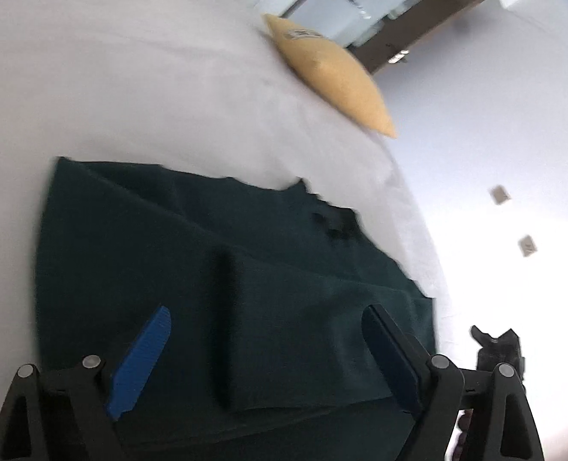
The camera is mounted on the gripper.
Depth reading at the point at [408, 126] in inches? 73.1 inches
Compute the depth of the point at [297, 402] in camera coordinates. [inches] 5.9 inches
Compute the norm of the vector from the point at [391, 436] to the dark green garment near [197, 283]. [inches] 10.0 inches
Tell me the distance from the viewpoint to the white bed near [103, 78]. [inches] 7.3 inches
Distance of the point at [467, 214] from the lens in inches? 57.8 inches
